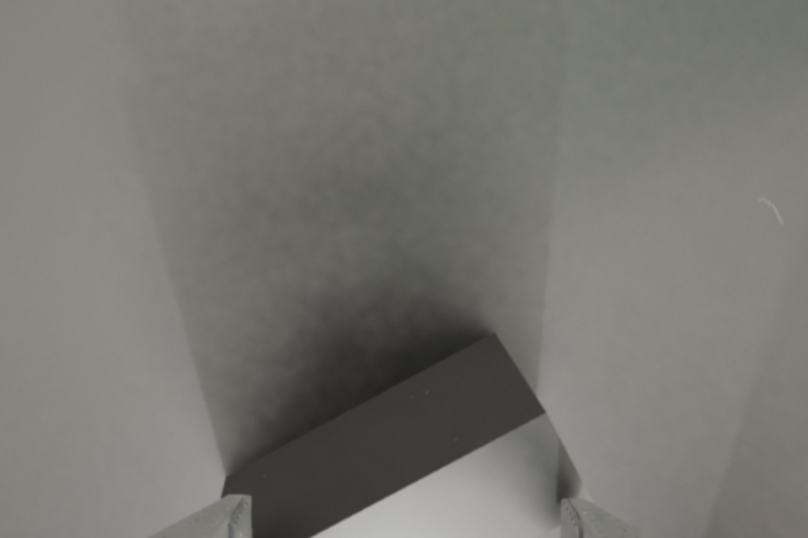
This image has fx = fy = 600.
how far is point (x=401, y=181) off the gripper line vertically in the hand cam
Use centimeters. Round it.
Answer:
9 centimeters up
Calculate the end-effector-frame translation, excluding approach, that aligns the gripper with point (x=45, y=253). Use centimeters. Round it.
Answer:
10 centimeters left, 7 centimeters up
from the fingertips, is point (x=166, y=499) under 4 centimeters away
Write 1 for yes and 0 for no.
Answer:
0
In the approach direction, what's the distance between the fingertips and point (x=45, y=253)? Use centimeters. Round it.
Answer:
2 centimeters
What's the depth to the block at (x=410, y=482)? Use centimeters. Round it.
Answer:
15 centimeters
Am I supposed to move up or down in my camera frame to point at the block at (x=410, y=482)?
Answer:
up
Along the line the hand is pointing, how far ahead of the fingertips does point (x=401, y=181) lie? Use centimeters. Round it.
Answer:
3 centimeters
